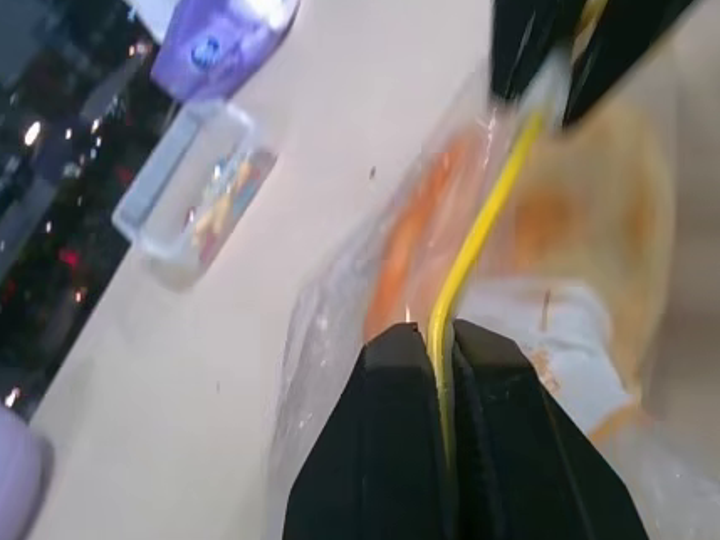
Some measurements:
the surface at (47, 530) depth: 0.368 m.
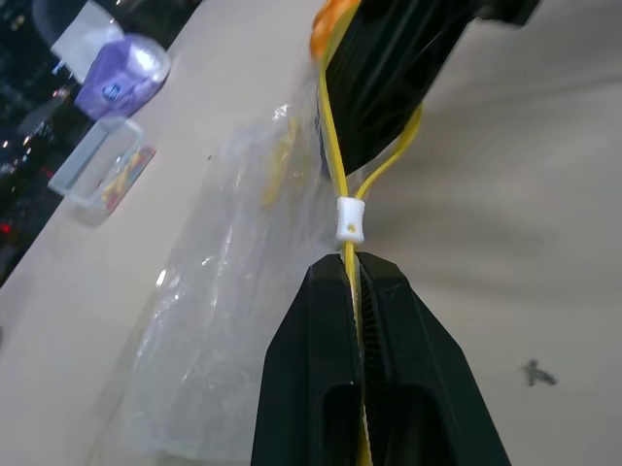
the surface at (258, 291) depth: 0.202 m.
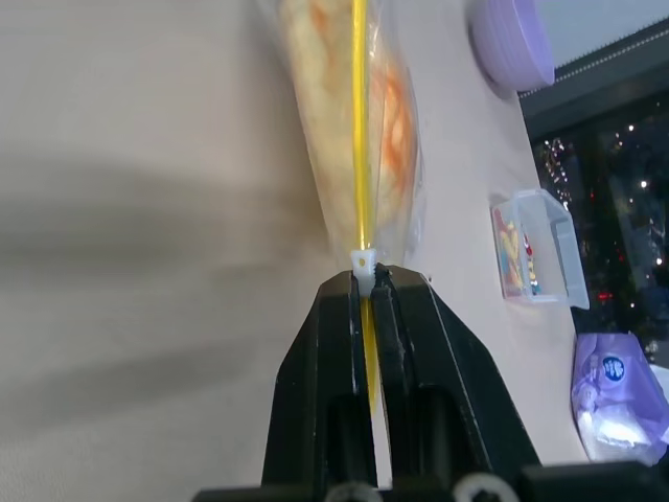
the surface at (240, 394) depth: 0.147 m.
